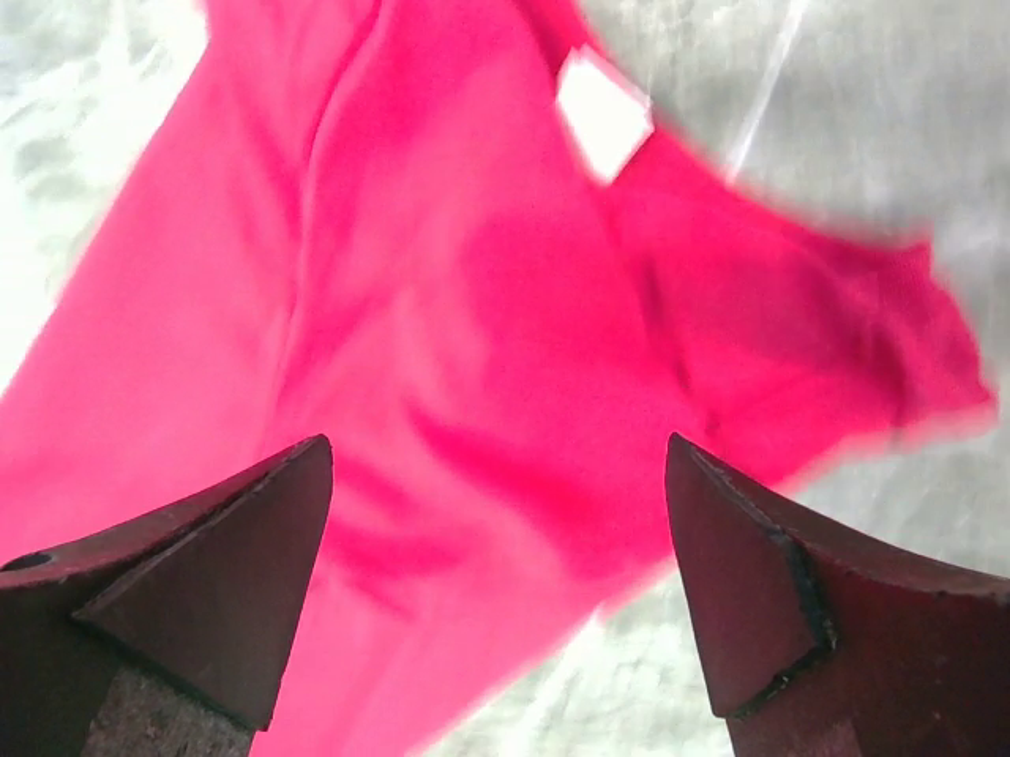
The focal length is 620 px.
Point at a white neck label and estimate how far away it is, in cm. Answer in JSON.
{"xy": [603, 111], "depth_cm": 17.4}
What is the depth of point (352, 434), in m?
0.226
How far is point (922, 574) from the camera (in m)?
0.070
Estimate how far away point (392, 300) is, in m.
0.205
